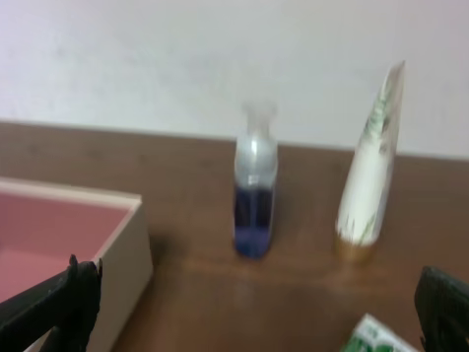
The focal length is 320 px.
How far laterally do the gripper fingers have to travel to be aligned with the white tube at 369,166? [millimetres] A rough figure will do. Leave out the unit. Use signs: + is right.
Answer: +106
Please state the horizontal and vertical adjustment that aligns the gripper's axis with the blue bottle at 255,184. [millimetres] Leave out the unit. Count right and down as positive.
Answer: (-3, +68)
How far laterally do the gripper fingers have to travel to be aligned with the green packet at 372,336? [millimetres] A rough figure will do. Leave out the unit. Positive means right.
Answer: +90
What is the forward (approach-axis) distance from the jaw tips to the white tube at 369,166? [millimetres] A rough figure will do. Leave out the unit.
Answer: 208
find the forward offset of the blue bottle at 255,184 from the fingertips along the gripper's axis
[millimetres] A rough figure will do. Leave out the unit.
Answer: 207
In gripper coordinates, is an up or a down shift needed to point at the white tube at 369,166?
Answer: down
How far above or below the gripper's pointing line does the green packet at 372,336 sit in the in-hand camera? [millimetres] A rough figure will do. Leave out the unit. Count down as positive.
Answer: +148
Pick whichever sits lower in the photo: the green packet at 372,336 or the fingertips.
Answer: the green packet at 372,336
